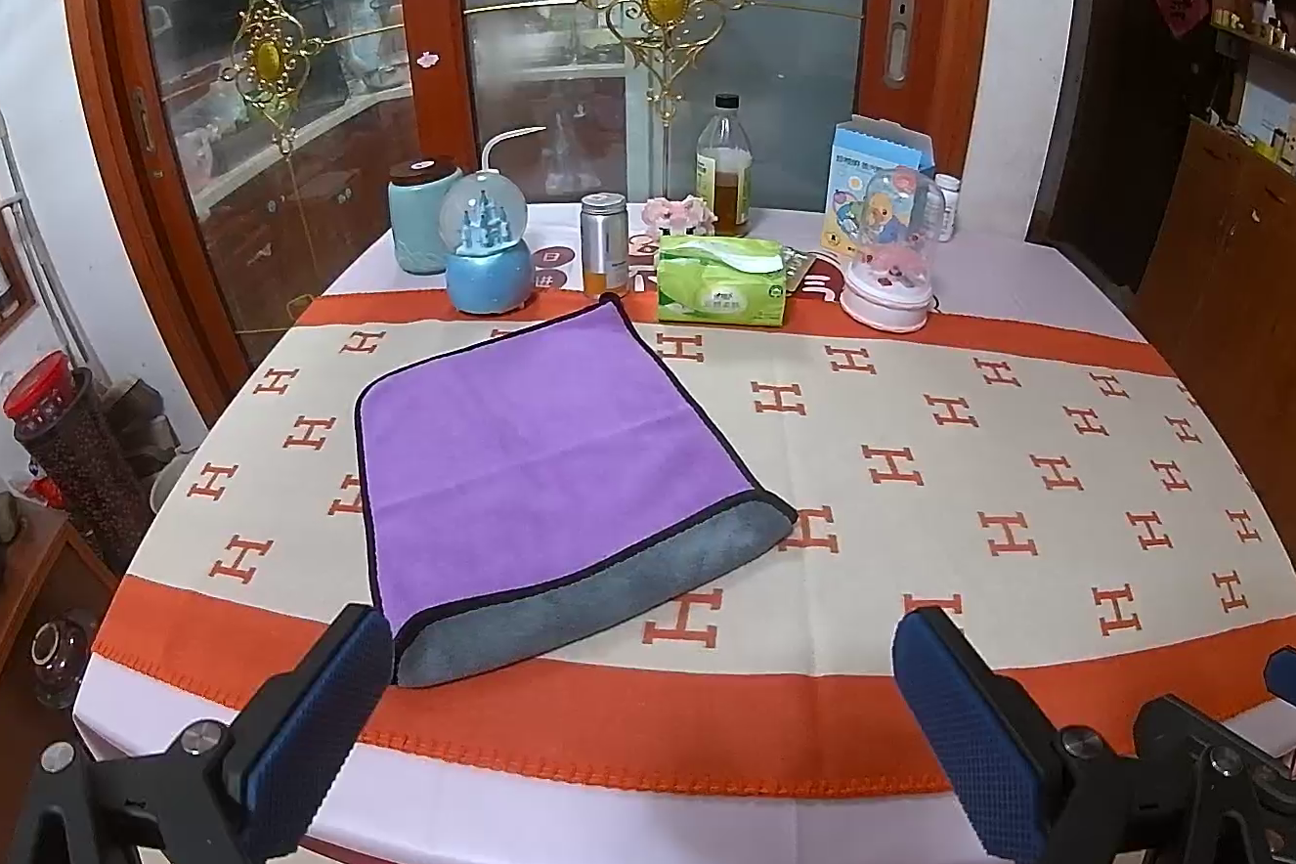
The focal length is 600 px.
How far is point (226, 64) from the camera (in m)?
0.77
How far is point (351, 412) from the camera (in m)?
0.53
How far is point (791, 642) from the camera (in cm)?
36.0
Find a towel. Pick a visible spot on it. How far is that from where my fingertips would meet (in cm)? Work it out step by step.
Where the fingertips would meet: pixel (635, 597), depth ≈ 13.1 cm
Towel: pixel (543, 462), depth ≈ 47.5 cm
Forward = object depth - fingertip depth = 47.5 - 13.1 = 34.4 cm
Right of the fingertips ≈ -7.3 cm
Down from the fingertips ≈ -1.7 cm
Straight-line distance = √(forward² + right² + down²) = √(34.4² + (-7.3)² + (-1.7)²) = 35.2 cm
